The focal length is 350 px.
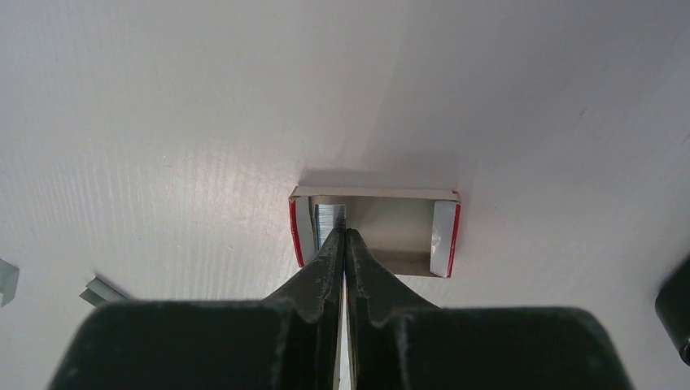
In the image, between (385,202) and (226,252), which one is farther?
(226,252)

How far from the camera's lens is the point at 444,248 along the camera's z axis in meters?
0.148

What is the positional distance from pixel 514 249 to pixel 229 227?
12.9 centimetres

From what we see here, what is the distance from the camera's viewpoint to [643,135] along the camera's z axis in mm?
118

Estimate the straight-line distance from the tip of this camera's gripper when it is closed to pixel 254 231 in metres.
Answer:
0.046

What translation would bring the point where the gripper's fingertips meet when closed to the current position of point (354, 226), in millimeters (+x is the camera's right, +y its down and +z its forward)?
(5, -4, 2)

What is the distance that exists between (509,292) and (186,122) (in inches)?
6.29

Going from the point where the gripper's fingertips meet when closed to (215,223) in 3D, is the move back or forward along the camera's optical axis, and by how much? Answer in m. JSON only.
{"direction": "forward", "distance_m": 0.019}

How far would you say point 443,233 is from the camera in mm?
144

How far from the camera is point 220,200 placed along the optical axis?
161mm

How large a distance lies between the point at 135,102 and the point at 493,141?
14.4 centimetres

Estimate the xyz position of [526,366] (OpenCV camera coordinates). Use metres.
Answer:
(0.016, 0.015, 0.030)

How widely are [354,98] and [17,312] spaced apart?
0.911 feet

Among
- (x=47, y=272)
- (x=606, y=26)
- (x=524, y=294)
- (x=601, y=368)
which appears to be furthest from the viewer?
(x=47, y=272)

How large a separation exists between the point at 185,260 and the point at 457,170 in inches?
5.67

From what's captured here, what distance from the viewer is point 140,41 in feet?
0.431

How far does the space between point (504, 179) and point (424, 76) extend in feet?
0.165

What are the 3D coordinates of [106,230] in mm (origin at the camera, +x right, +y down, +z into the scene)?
(-128, 19, 183)

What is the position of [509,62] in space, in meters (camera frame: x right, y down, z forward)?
(0.053, -0.044, 0.114)

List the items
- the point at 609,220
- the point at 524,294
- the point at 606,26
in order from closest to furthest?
the point at 606,26
the point at 609,220
the point at 524,294

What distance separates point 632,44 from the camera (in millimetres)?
107

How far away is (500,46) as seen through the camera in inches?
4.43

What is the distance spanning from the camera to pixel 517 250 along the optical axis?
0.485ft

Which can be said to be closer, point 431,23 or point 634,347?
point 431,23

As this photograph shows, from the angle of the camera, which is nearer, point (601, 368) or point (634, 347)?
point (601, 368)

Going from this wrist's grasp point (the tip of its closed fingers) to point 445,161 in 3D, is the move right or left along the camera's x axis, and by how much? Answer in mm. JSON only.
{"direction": "right", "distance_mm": 39}

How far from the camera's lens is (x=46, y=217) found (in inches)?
7.35
